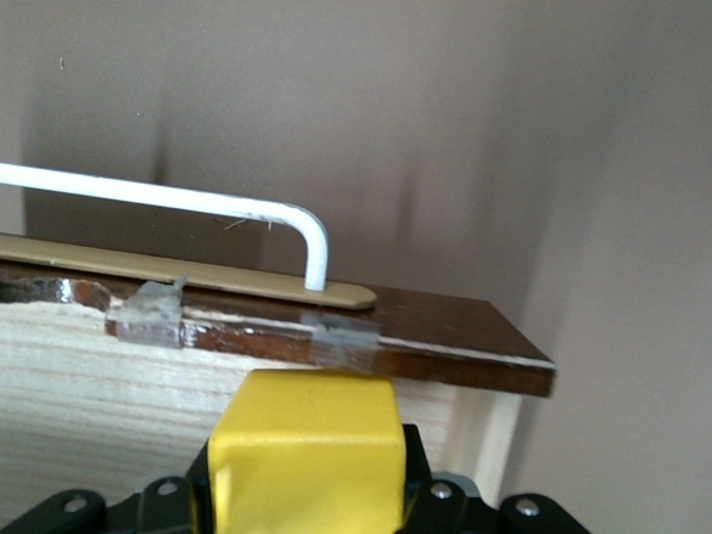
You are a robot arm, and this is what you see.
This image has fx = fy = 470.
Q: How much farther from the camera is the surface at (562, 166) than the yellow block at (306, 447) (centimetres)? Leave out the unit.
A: 18.7
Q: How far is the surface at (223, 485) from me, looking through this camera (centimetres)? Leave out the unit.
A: 11.8
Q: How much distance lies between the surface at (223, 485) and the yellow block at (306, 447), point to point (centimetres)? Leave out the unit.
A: 2.3
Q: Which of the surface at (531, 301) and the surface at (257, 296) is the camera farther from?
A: surface at (531, 301)
